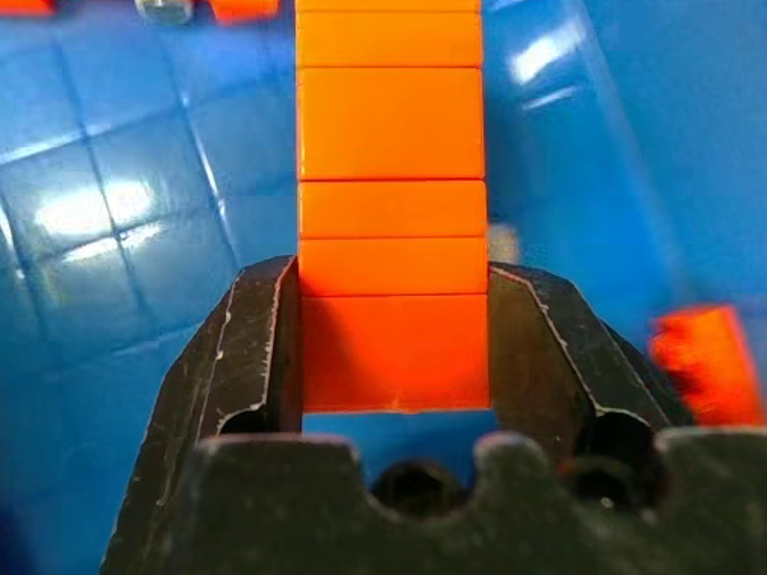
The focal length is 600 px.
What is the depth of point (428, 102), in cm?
10.3
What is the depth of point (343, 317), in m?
0.10
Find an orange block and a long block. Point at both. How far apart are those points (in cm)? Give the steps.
Orange block: pixel (378, 352), depth ≈ 9.9 cm
Long block: pixel (372, 123), depth ≈ 10.3 cm
Offset across the image ≈ 3.9 cm
Depth offset = 10.3 − 9.9 = 0.4 cm
Total distance = √(offset across the image² + depth offset²) = √(3.9² + 0.4²) = 3.9 cm
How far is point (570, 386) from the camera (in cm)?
7.0
